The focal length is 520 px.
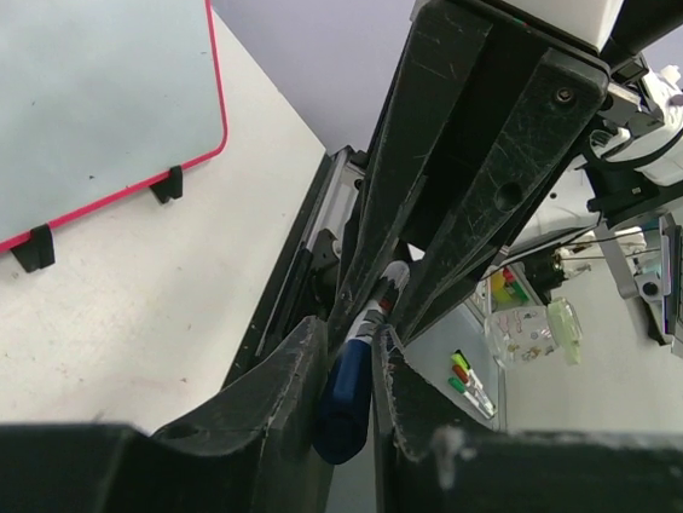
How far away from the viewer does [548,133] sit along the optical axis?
15.7 centimetres

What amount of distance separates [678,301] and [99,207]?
2.225ft

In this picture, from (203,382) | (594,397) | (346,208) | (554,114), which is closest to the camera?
(554,114)

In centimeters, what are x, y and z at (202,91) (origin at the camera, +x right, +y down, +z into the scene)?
(-13.8, -16.4, 53.1)

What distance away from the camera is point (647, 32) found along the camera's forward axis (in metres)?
0.21

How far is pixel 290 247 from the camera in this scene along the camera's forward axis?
2.158 feet

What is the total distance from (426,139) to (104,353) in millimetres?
346

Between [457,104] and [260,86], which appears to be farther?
[260,86]

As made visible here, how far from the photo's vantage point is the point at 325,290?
2.098ft

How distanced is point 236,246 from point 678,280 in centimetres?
55.9

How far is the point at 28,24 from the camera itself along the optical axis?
0.36 meters

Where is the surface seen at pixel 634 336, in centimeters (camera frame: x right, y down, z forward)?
(146.8, 40.2, 253.4)

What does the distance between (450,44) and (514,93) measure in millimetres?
26

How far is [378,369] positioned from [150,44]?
0.45 m

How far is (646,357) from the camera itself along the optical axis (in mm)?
2431

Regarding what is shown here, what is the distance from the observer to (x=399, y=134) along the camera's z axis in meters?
0.17

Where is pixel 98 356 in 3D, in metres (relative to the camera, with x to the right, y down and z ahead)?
(-0.189, 0.078, 0.412)

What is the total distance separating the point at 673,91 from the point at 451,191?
0.30m

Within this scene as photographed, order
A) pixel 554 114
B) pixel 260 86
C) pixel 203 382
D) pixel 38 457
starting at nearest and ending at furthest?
pixel 38 457, pixel 554 114, pixel 203 382, pixel 260 86

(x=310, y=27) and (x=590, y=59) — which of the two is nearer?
(x=590, y=59)

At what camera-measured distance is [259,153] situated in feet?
2.23

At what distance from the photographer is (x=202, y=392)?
1.553 ft
